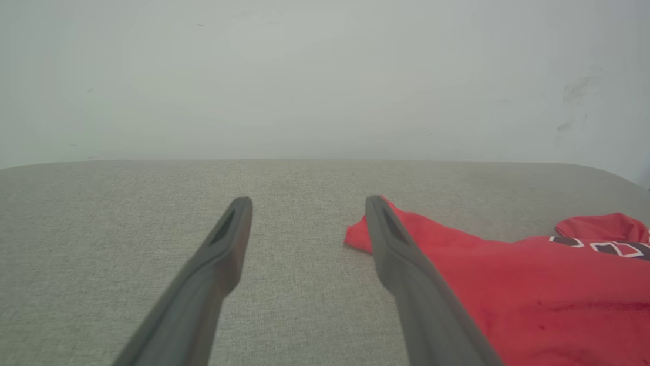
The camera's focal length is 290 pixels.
- Given 100 mm, is the point at x=158, y=269 nearer the camera than that?
(A) No
(B) Yes
- A
- What distance separates the point at x=144, y=284 from the camera?
(A) 521 mm
(B) 335 mm
(C) 138 mm
(D) 215 mm
- D
- Quick one: the point at x=46, y=106 nearer the lens than the point at x=503, y=53?
(A) No
(B) Yes
- B
- The point at x=278, y=276 and the point at x=137, y=121: which of them is farther from the lens?
(A) the point at x=278, y=276
(B) the point at x=137, y=121
- B
- Distance from the point at x=278, y=276 to the point at x=137, y=121?
(A) 490 mm
(B) 303 mm
- A
- Say the depth of the point at x=589, y=257.
(A) 211 mm
(B) 117 mm
- A
